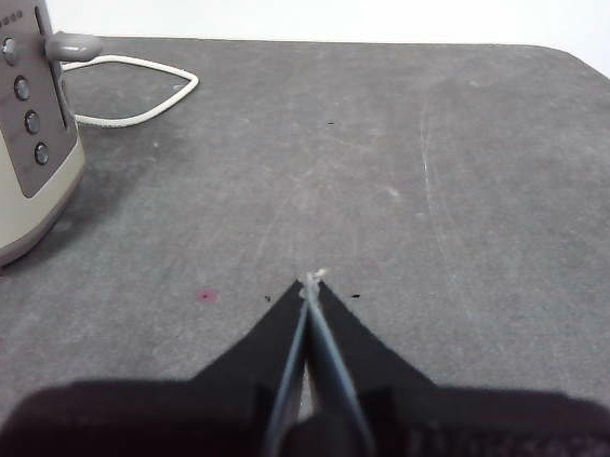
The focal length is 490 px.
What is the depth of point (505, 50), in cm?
72.7
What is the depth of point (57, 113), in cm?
31.6
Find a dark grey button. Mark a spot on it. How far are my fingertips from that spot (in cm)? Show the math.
Where the fingertips would meet: pixel (316, 290), depth ≈ 13.4 cm
Dark grey button: pixel (9, 51), depth ≈ 26.3 cm
Forward = object depth - fingertip depth = 26.3 - 13.4 = 12.9 cm
Right of the fingertips ≈ -16.5 cm
Down from the fingertips ≈ -10.4 cm
Total distance = √(forward² + right² + down²) = √(12.9² + (-16.5)² + (-10.4)²) = 23.4 cm
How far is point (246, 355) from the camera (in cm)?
8.8
